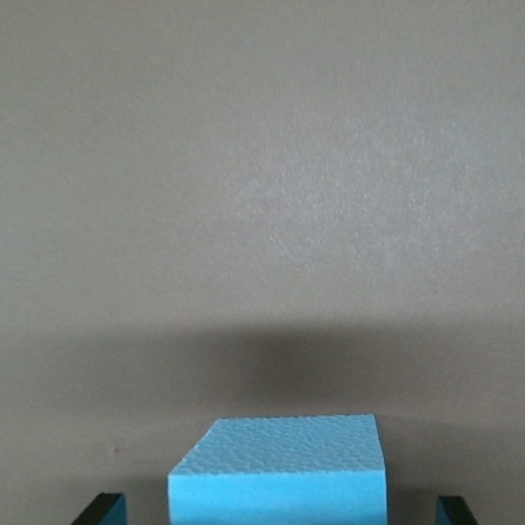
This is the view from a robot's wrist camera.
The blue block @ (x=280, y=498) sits 1.6 inches from the gripper's fingertips.
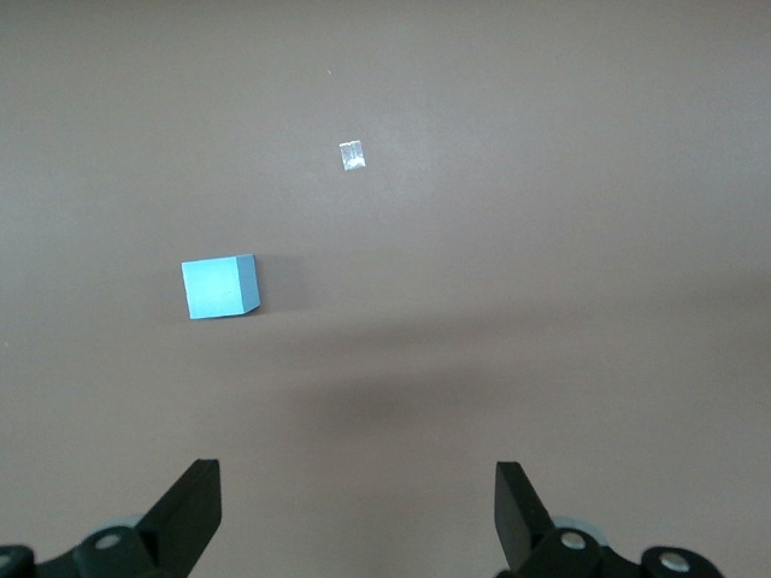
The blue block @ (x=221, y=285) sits 14.4 inches from the gripper's fingertips.
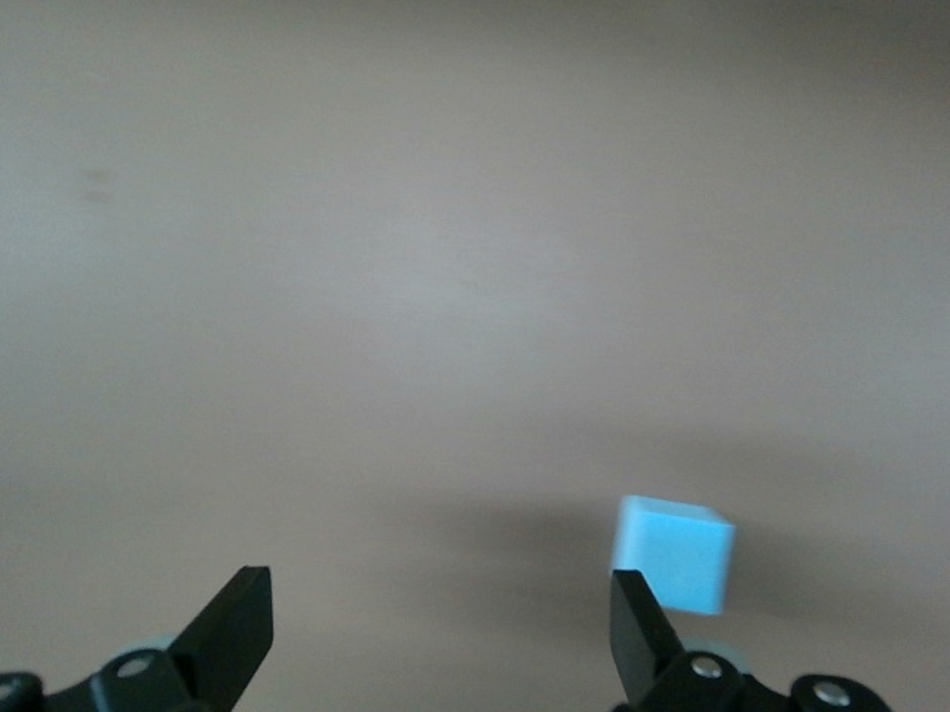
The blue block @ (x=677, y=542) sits 10.5 inches from the gripper's fingertips.
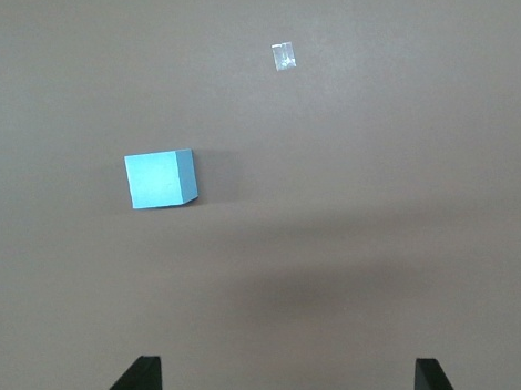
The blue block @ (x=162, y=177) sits 14.4 inches from the gripper's fingertips.
